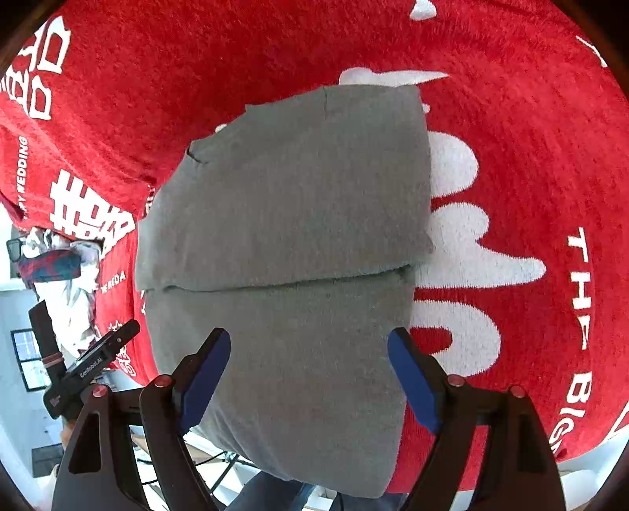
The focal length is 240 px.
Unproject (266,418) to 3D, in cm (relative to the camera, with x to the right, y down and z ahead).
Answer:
(-4.8, 17.6, 22.8)

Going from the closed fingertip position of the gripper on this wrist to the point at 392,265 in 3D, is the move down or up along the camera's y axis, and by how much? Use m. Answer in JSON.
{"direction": "up", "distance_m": 0.033}

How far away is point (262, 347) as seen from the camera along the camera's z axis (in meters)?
0.235

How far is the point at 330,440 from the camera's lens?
0.636 feet

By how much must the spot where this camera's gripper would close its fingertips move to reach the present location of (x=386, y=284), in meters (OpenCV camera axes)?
(0.062, -0.017, 0.062)

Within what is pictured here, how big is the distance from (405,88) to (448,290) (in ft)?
0.661

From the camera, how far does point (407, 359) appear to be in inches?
3.51

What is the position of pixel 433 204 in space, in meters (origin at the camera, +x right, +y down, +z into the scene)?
(0.106, -0.048, 0.185)

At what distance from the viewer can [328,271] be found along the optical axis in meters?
0.208

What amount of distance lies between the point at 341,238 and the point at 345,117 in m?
0.129

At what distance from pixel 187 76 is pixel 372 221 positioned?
28.0 centimetres

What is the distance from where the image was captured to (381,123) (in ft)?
0.643

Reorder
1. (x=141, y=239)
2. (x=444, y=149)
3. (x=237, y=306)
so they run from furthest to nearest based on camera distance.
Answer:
1. (x=141, y=239)
2. (x=237, y=306)
3. (x=444, y=149)

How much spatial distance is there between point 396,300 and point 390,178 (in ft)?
0.335

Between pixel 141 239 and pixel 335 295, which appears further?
pixel 141 239

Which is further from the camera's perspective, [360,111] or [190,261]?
[190,261]

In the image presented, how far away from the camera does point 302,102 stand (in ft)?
0.807

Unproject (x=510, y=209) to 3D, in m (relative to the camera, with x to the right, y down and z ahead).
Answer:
(0.173, -0.044, 0.153)

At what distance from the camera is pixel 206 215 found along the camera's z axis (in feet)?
0.986

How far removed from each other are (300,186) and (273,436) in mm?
277

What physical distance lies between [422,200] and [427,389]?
0.507ft

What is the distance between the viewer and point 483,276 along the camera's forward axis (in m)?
0.161

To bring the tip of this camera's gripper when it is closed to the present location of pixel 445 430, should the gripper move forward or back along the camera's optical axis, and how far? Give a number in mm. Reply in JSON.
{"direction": "back", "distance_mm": 83}

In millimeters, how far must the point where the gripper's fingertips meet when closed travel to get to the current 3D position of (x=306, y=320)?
88

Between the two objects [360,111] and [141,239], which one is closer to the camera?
[360,111]

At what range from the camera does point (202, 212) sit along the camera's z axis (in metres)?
0.305

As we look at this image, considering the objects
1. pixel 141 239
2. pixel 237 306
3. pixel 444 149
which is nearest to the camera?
pixel 444 149
